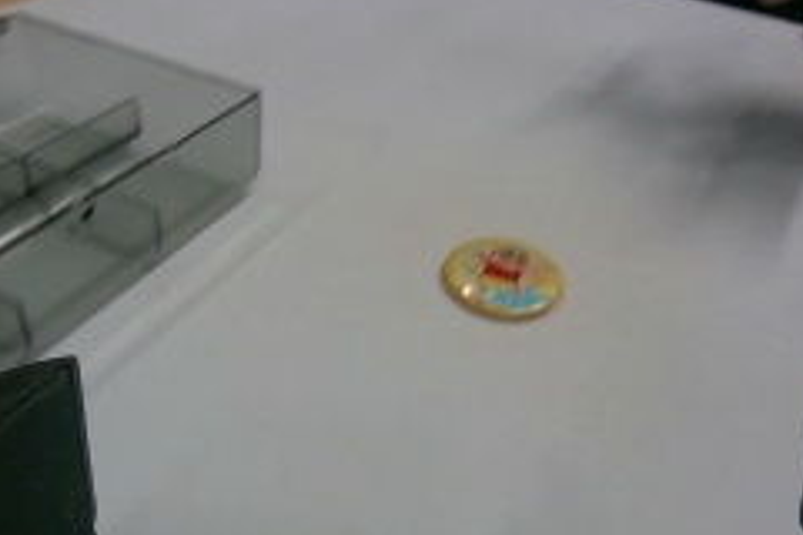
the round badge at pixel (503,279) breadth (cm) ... 4
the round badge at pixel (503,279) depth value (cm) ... 27
